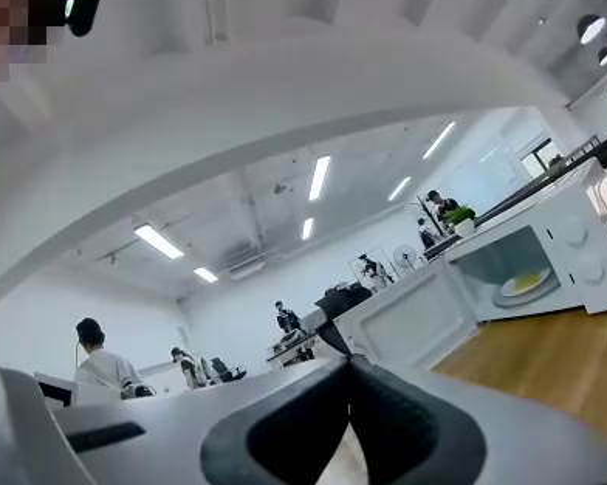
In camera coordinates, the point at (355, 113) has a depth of 5 feet.
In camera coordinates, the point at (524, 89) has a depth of 8 feet.
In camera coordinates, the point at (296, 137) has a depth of 5 feet.
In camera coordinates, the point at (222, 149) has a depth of 5 feet.
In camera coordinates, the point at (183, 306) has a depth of 18 feet.
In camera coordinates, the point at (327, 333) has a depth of 4 feet.
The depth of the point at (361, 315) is 2 feet.
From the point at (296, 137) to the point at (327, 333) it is 4 feet.
